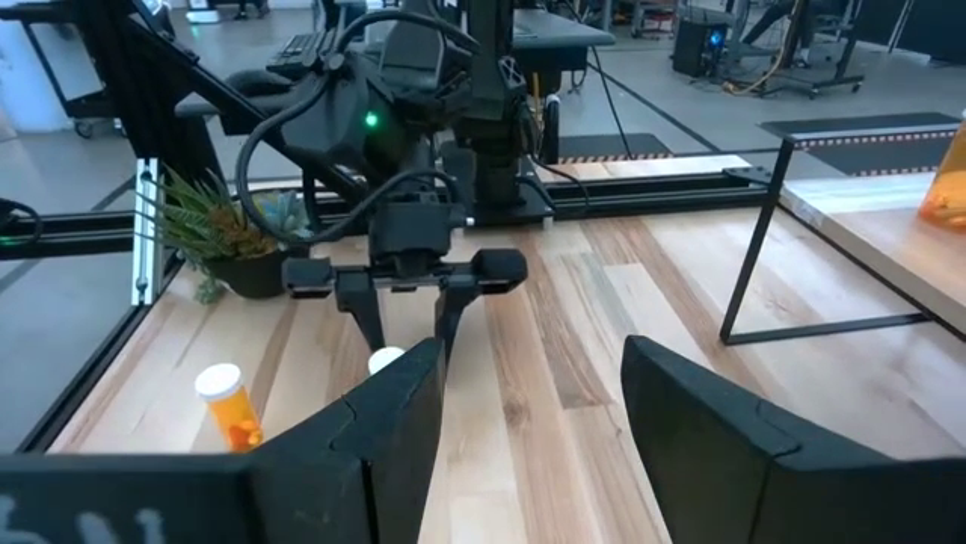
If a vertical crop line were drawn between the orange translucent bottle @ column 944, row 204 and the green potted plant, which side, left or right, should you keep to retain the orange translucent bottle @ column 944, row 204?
Right

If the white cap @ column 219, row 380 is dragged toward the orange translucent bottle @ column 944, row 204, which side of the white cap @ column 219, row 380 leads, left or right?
Right

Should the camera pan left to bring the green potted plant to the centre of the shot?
Yes

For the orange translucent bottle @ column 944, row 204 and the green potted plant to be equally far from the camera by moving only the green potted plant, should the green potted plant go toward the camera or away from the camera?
Toward the camera

